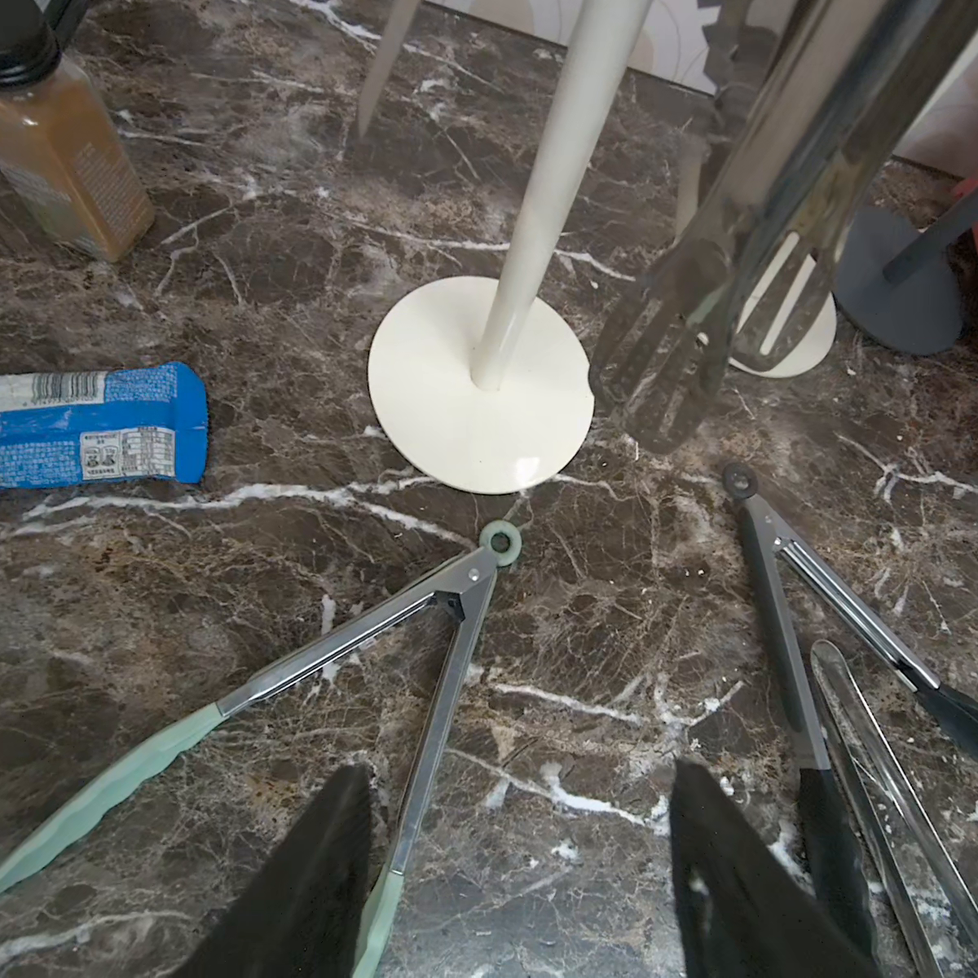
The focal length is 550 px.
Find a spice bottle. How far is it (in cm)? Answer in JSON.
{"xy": [22, 93], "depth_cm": 22.8}
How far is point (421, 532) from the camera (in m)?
0.30
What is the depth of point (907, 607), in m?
0.36
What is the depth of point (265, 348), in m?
0.31
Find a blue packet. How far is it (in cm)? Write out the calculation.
Location: (93, 425)
Edge pixels: (37, 374), (40, 486)
Apparent span = sqrt((40 - 37)^2 + (486 - 374)^2) = 112 px
True span ≈ 5.3 cm
Distance from the camera = focal length * true span / apparent span = 550 * 5.3 / 112 = 26.0 cm
